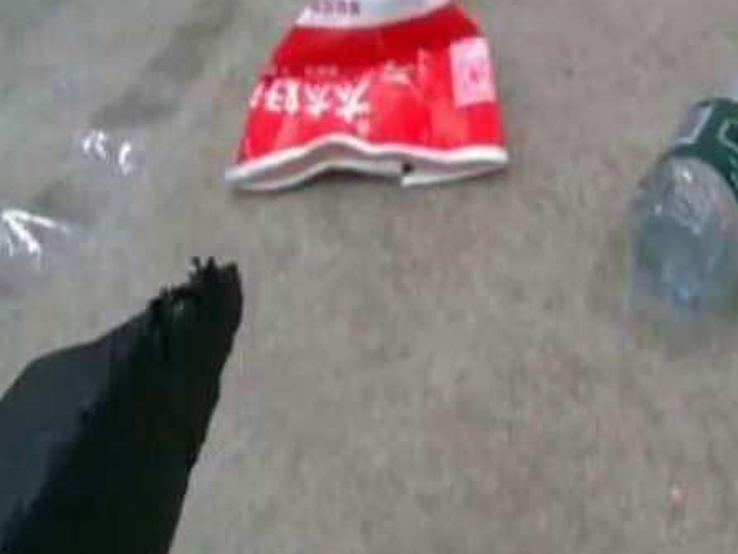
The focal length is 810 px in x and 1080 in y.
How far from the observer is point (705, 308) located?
0.380 meters

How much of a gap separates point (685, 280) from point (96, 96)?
41.5cm

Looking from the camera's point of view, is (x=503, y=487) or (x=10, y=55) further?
(x=10, y=55)

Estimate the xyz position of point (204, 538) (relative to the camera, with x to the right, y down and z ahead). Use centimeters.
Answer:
(-6.8, 8.4, 35.8)

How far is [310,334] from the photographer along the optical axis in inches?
16.61

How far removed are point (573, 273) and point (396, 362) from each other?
102 mm

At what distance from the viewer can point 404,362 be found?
399 mm

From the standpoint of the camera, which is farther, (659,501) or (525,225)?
(525,225)

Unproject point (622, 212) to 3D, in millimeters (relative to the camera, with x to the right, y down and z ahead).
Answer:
(144, -28, 440)

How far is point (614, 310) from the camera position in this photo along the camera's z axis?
1.300 ft

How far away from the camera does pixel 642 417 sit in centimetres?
35.4

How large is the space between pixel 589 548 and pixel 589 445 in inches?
1.62

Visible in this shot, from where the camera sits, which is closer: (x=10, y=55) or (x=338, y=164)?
(x=338, y=164)

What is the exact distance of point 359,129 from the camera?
1.589 feet

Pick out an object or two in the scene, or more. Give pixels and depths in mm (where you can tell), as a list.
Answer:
- small clear bottle (700, 195)
- red-and-white packet (371, 88): 495 mm

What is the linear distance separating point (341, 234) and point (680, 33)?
0.882ft

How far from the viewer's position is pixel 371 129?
483mm

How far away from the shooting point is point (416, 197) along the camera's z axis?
47.5 centimetres
